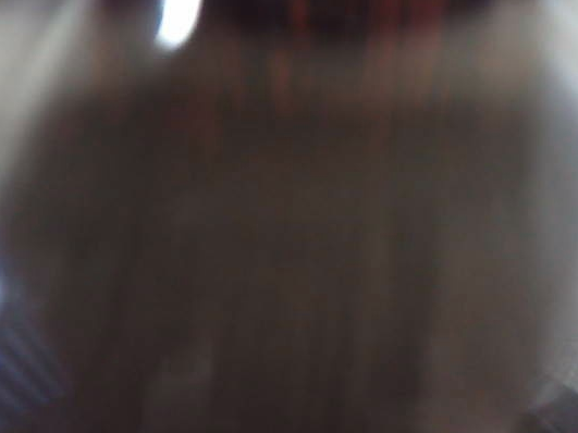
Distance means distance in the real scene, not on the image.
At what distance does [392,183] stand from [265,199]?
67 mm

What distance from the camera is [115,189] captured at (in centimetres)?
26.0

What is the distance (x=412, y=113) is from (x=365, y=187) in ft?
0.201

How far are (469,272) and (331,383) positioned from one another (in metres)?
0.083

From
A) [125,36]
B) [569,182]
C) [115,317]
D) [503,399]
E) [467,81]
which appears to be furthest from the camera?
[125,36]

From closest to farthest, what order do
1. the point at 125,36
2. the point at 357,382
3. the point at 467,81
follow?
the point at 357,382 → the point at 467,81 → the point at 125,36

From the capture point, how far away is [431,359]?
19.3cm

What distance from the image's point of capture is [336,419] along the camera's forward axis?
16.7 cm

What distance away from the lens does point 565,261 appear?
22.0 centimetres

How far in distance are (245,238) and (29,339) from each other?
10.0 cm

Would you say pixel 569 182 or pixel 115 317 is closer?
pixel 115 317

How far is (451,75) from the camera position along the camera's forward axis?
294 millimetres

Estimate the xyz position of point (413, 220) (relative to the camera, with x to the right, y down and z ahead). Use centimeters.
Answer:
(6.1, 0.2, 23.8)

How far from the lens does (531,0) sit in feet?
1.069

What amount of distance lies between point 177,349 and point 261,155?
17.4 cm

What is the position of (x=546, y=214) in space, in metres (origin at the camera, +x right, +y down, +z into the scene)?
(0.129, -0.001, 0.238)

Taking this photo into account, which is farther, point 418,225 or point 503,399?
point 418,225

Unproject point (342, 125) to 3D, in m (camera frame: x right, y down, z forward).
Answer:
(0.030, -0.051, 0.275)

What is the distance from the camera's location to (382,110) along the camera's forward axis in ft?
0.918

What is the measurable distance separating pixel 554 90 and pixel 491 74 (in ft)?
0.126

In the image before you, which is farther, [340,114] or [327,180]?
[340,114]

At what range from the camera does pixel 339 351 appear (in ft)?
0.650

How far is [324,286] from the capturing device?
0.219m
